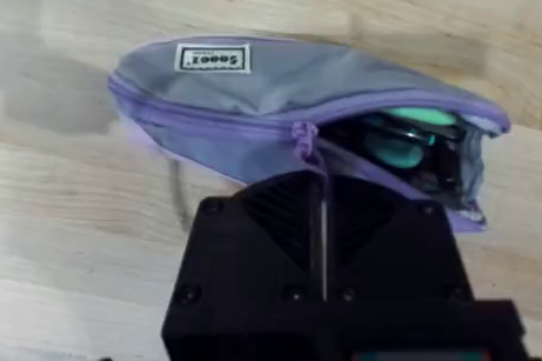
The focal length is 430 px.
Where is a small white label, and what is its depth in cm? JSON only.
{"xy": [212, 59], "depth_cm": 23.2}
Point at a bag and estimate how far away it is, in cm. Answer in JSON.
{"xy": [233, 100], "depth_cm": 21.3}
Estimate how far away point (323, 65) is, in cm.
22.7
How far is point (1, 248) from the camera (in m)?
0.287
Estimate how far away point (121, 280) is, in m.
0.296
